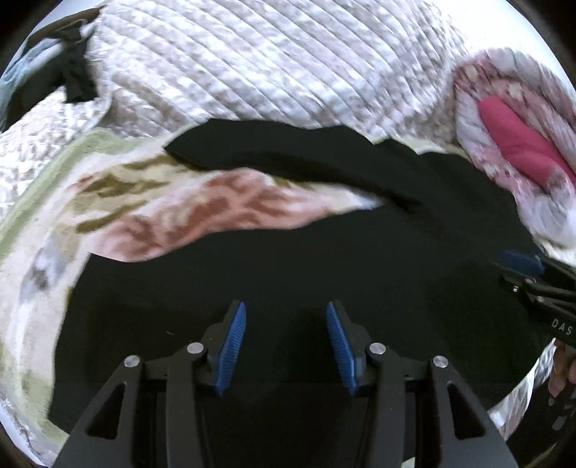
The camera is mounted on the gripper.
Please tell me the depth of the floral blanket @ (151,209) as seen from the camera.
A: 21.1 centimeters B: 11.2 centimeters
A
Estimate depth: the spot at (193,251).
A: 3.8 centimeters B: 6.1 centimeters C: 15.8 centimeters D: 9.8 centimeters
C
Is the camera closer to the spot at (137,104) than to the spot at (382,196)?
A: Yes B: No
B
